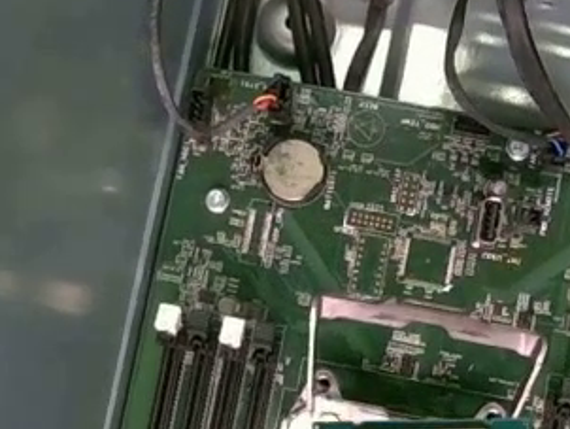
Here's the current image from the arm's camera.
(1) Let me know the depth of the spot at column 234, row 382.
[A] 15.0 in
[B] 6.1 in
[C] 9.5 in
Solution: C
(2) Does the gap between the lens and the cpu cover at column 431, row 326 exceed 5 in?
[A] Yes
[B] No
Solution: A
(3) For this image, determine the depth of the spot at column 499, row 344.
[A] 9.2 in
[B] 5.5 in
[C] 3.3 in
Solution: A
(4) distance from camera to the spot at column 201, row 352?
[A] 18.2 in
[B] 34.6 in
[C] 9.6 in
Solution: C
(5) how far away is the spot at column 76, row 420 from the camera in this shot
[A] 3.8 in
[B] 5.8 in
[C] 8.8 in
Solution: C
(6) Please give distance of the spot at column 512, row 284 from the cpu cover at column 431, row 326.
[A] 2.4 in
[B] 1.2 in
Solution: B
